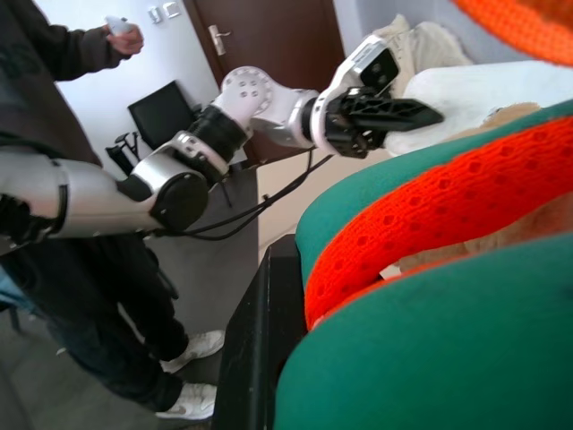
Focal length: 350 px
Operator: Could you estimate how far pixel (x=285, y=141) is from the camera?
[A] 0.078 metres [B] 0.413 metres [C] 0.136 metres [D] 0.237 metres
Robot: B
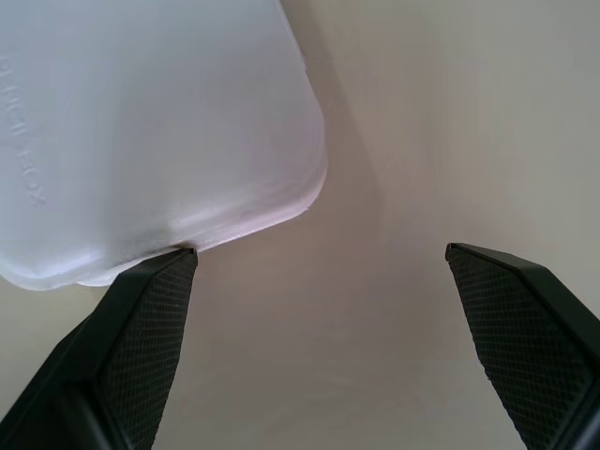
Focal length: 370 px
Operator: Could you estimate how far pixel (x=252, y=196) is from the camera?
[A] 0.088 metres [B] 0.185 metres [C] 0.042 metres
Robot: A
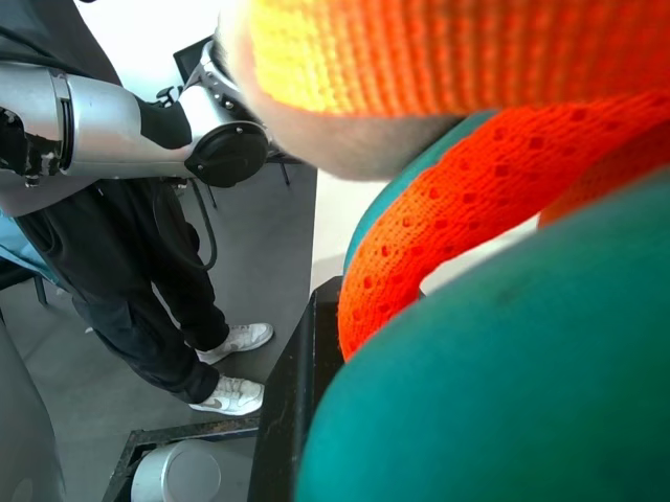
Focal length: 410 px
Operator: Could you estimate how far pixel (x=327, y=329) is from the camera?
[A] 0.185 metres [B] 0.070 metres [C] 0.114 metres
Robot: B
